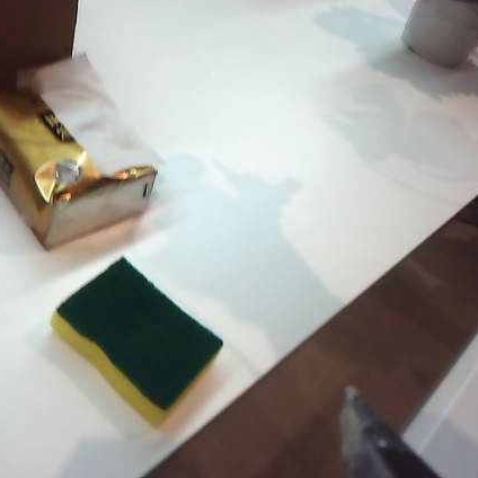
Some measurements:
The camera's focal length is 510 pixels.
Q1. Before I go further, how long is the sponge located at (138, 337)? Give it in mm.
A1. 101

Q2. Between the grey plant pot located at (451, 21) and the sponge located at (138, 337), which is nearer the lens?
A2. sponge

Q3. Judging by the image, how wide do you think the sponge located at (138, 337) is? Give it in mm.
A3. 69

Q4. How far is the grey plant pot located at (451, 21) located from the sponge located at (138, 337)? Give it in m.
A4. 0.774

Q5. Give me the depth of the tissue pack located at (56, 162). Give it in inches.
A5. 15.4

